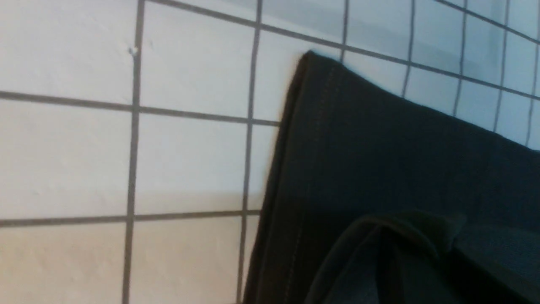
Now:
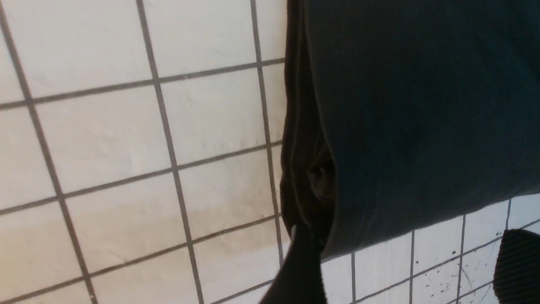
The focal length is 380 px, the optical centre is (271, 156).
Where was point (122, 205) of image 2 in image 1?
out of view
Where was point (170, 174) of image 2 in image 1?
out of view
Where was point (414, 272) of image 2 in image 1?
out of view
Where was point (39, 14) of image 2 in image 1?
out of view
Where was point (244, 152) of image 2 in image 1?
out of view
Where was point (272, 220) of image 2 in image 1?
out of view
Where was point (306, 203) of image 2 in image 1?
out of view
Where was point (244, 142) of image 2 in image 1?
out of view
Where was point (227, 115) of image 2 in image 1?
out of view
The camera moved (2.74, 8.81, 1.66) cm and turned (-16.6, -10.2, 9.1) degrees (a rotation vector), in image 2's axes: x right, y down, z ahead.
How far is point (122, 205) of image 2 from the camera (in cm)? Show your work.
Match in image 1: out of view, so can't triangulate
Depth by eye ≈ 16.3 cm
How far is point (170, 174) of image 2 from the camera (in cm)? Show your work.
Match in image 1: out of view, so can't triangulate
Depth by eye ≈ 16.7 cm
